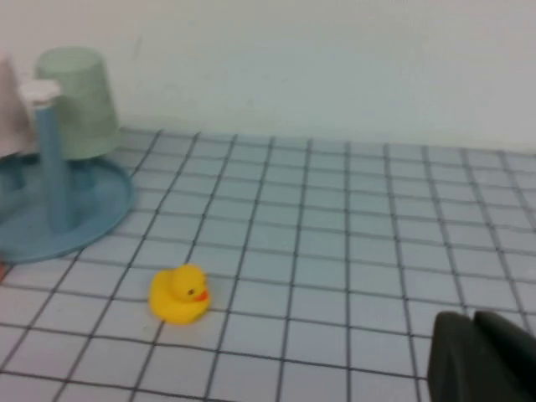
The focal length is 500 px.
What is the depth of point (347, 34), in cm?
53.7
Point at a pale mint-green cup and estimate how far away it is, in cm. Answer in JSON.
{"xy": [88, 123], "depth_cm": 42.2}
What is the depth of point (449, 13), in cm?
52.3
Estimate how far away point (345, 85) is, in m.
0.570
